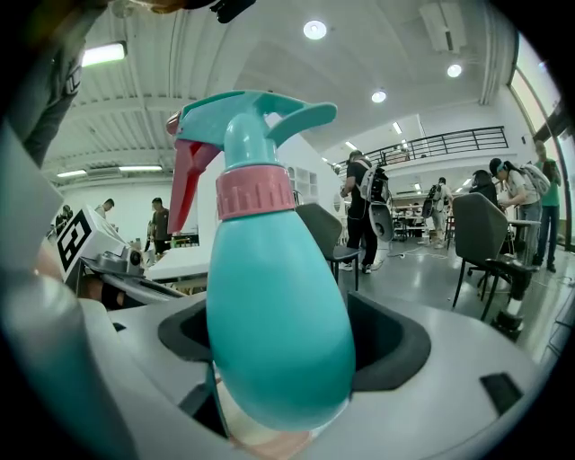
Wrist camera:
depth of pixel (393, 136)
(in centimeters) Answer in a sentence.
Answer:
Seen from the camera, pixel (393, 136) lies at a depth of 416.2cm.
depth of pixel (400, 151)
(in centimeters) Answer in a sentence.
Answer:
Seen from the camera, pixel (400, 151) lies at a depth of 414.6cm.
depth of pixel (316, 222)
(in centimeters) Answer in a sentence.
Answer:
Seen from the camera, pixel (316, 222) lies at a depth of 94.7cm.
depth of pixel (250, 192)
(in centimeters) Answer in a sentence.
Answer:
Seen from the camera, pixel (250, 192) lies at a depth of 6.4cm.
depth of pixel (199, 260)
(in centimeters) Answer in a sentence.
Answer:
Seen from the camera, pixel (199, 260) lies at a depth of 67.8cm.
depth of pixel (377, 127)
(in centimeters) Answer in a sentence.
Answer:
Seen from the camera, pixel (377, 127) lies at a depth of 436.8cm.
